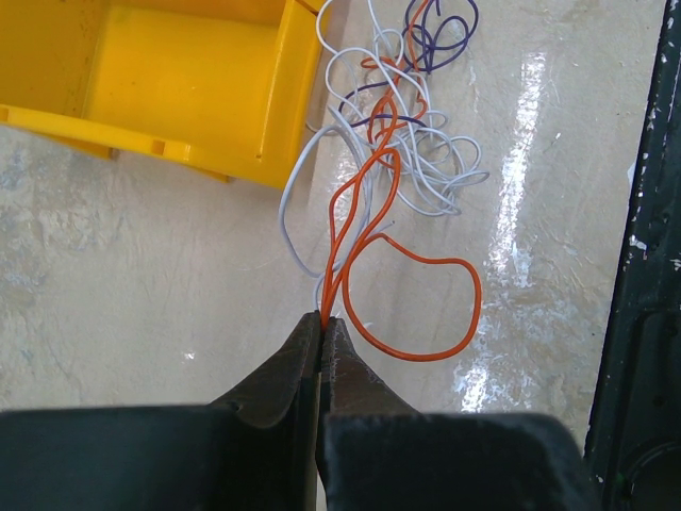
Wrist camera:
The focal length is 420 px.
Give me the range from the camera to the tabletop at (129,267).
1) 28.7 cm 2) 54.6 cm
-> 1) 28.7 cm
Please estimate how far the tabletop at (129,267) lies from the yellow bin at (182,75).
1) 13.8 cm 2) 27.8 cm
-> 1) 13.8 cm
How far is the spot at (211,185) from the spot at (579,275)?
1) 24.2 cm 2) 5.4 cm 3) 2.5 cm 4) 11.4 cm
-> 1) 24.2 cm
